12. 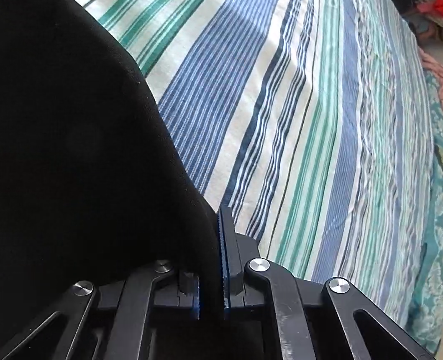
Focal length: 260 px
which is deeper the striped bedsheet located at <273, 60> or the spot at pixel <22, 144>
The striped bedsheet located at <273, 60>

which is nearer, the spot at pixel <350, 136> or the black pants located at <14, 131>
The black pants located at <14, 131>

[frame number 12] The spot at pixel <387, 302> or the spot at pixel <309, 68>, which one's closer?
The spot at pixel <309, 68>

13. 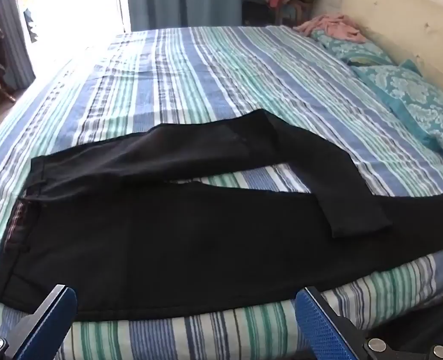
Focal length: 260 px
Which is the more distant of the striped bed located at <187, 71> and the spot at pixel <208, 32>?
The spot at pixel <208, 32>

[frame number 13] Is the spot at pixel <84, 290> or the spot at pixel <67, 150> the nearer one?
The spot at pixel <84, 290>

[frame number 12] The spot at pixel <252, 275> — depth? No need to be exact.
About 8 cm

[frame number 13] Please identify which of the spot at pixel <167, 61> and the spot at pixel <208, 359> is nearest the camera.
The spot at pixel <208, 359>

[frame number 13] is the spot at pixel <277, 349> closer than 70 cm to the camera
Yep

